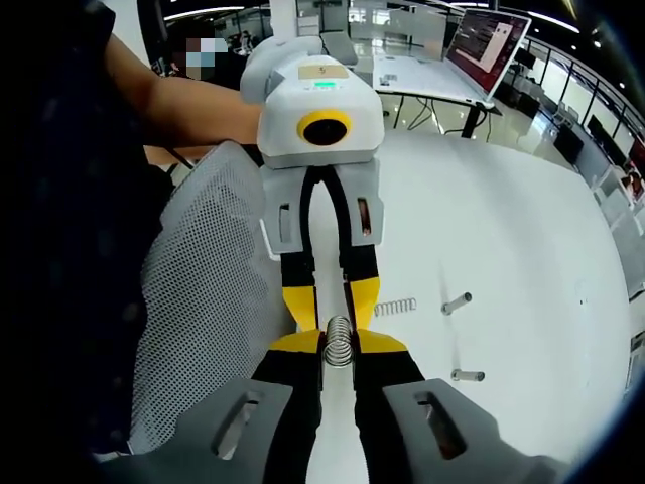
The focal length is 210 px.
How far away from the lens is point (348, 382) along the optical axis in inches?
8.18

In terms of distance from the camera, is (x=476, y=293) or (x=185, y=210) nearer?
(x=185, y=210)

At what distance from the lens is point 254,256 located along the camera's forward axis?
0.25 meters

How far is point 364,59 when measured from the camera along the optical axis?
164.2cm

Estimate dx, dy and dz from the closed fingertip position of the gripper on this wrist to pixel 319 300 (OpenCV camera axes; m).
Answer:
(-0.018, 0.017, 0.139)

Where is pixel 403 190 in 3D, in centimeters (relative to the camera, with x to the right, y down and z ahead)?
(12.9, -8.7, 35.9)

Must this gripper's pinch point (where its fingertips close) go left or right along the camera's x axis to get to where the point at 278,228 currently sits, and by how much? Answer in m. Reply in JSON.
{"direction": "left", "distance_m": 0.038}

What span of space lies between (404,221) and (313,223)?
143 mm

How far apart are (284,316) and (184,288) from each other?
0.14 m

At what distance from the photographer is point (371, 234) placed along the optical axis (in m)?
0.14

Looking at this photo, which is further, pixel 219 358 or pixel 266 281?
pixel 266 281

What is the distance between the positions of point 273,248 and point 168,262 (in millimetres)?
110

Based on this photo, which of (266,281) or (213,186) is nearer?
(213,186)

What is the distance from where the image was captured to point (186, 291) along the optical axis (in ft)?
0.53

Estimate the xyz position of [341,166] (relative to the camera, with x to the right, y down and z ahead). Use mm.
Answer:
(7, -50, 144)

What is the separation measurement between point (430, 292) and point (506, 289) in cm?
14.3

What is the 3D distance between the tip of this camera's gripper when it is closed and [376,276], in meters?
0.05

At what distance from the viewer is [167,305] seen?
0.14 m

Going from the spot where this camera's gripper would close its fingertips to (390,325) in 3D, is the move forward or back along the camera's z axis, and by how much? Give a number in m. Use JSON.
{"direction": "forward", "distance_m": 0.117}

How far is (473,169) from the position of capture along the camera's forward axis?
0.39m

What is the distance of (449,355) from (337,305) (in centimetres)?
16.5

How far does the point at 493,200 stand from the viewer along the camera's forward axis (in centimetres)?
34.2

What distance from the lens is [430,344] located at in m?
0.22

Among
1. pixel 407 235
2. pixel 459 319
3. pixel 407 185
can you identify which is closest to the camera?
pixel 459 319

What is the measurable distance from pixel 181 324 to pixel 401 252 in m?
0.28

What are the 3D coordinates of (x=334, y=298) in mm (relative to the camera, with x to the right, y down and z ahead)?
(4, 77, 266)

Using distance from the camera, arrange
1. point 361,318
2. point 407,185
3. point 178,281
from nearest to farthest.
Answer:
point 361,318 < point 178,281 < point 407,185
